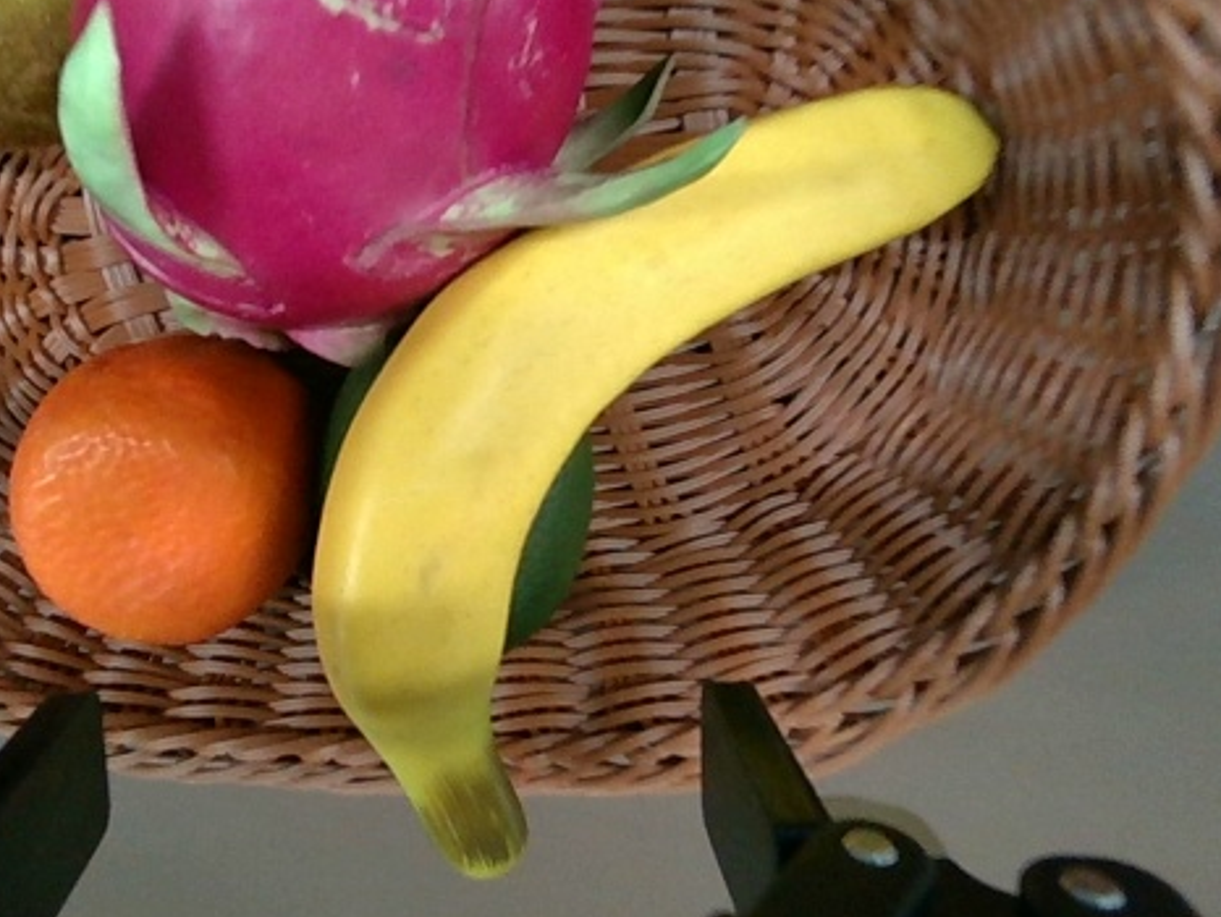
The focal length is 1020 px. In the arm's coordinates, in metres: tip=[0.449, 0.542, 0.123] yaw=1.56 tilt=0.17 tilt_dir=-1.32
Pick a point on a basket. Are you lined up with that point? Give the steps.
Basket: at (1096, 231)
Going straight down, the gripper lands at: (428, 657)
Gap right in the image ≈ 0.129 m
Gap up in the image ≈ 0.072 m
Image right, in the arm's axes = (cos(yaw), sin(yaw)) = (cos(1.56), sin(1.56)) = (0.011, 1.000)
Image up, in the arm's axes = (-sin(yaw), cos(yaw)) = (-1.000, 0.011)
Move = gap right × image right + gap up × image up = 0.129 × (0.011, 1.000) + 0.072 × (-1.000, 0.011) = (-0.071, 0.130) m
New position = tip + move = (0.449, 0.542) + (-0.071, 0.130) = (0.378, 0.672) m
Distance to move = √((-0.071)² + 0.130²) = 0.148 m
Lined up (within 0.02 m)? 0.148 ≥ 0.02, so no
